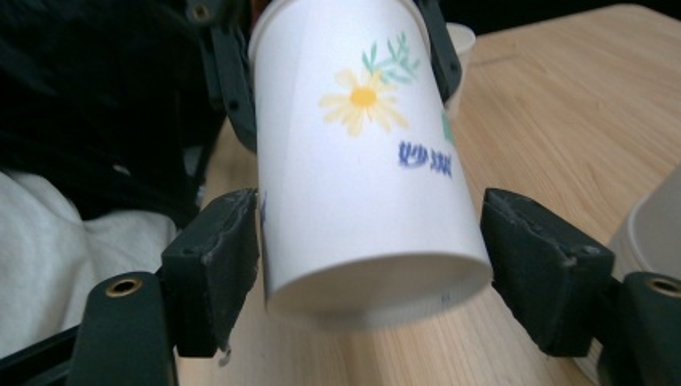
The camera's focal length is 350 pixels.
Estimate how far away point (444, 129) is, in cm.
9.7
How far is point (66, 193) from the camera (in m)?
0.283
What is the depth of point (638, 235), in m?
0.142
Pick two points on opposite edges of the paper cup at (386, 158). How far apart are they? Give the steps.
Real size ≈ 5.5 cm
Opposite edges: (258, 168), (457, 154)
Size in pixels = √((457 − 258)² + (168 − 154)²) = 199 px
